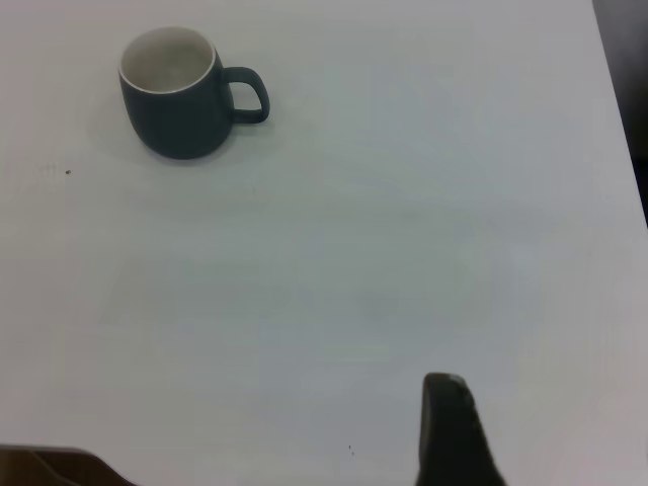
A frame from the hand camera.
does the camera sit more than 100 cm from the grey cup at pixel <180, 96>
Return JSON.
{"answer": false}
does the camera sit more than 100 cm from the spot at <524, 213>
Return JSON.
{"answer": false}
does the camera sit more than 100 cm from the spot at <594, 91>
Return JSON.
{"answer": false}
does the camera sit more than 100 cm from the spot at <85, 237>
Return JSON.
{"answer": false}
does the camera sit more than 84 cm from the spot at <357, 213>
Return JSON.
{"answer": false}
